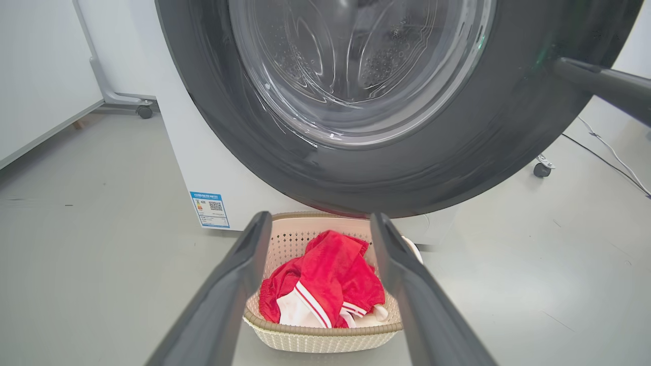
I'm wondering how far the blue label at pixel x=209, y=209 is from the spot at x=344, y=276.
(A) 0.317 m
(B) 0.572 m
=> (A)
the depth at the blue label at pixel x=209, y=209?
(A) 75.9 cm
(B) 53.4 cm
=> (B)
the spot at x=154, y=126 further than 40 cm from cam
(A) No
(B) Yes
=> (B)
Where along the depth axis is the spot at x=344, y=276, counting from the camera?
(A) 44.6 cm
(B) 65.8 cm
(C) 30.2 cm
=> (A)
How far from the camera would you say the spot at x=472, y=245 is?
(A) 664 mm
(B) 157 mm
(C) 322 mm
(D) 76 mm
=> (A)
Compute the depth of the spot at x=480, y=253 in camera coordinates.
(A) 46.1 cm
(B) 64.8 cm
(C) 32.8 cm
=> (B)
